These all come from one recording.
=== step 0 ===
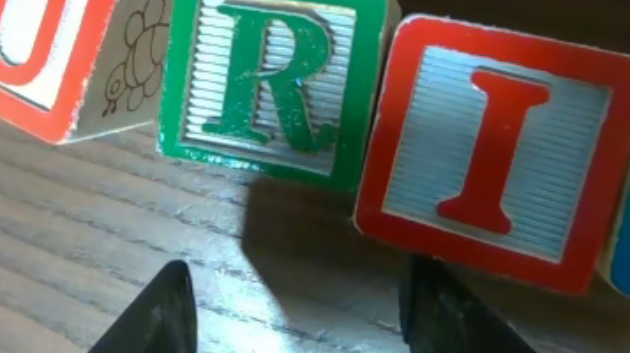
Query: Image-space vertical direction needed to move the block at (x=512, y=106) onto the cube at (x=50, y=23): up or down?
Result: up
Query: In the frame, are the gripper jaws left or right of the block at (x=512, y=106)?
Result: left
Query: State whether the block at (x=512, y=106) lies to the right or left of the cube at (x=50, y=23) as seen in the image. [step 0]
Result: right
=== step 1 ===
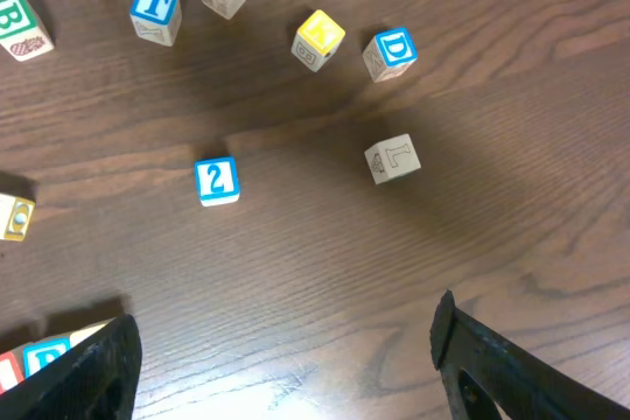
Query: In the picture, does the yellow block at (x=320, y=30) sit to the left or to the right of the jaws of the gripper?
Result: right
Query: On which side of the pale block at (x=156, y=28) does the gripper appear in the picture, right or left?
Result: right
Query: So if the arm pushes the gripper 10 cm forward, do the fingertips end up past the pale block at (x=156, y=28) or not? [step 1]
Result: nope
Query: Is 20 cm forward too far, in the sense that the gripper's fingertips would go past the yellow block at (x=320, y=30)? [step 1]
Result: nope
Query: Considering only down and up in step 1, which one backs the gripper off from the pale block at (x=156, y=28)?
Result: down
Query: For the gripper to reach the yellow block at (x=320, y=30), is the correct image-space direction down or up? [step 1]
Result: up
